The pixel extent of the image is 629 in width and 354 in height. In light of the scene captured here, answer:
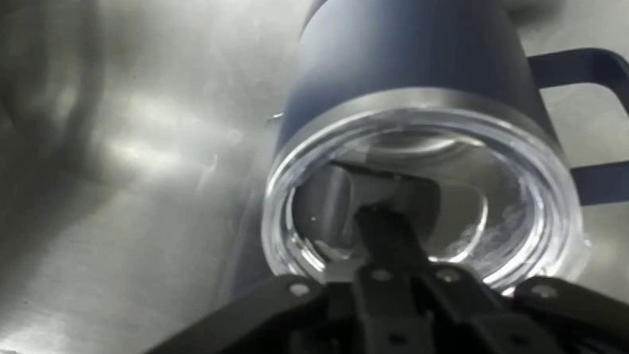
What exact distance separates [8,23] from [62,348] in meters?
0.125

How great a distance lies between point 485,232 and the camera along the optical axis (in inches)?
7.20

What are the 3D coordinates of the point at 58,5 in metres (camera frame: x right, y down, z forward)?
(-0.103, -0.069, 0.228)

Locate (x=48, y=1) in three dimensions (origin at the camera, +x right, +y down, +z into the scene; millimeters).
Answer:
(-106, -70, 226)

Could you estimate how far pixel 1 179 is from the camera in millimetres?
223

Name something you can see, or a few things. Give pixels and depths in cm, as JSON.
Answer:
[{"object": "sink", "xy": [149, 226], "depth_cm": 25.9}, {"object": "blue cup", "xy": [407, 48], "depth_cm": 17.3}]

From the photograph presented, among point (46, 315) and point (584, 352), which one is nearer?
point (584, 352)

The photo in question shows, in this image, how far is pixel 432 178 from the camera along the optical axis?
0.177 m

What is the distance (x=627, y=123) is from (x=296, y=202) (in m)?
0.165

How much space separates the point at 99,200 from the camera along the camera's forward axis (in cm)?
25.5

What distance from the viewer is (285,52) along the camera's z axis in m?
0.248

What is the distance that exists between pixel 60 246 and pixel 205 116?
0.283 feet

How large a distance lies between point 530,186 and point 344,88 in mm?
60

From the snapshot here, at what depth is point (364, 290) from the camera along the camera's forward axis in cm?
12.1

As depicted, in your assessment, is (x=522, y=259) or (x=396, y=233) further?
(x=522, y=259)

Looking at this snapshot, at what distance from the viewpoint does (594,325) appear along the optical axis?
11.3 centimetres

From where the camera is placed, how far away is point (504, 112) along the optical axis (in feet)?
0.516

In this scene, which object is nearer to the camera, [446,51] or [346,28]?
[446,51]
